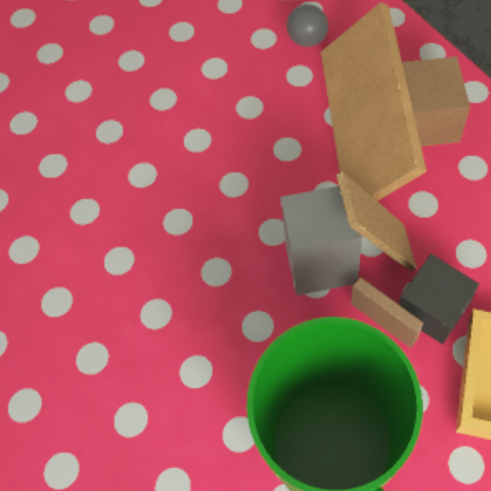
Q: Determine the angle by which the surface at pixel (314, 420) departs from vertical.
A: Approx. 90 deg
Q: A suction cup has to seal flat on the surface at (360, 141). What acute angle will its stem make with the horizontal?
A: Approx. 42 deg
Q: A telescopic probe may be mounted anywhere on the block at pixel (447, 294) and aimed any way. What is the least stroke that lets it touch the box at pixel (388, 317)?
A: Approx. 0.006 m
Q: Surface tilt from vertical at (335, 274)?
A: Approx. 0 deg
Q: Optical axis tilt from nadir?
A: Approx. 25 deg
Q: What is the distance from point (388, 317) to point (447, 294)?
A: Approx. 0.046 m
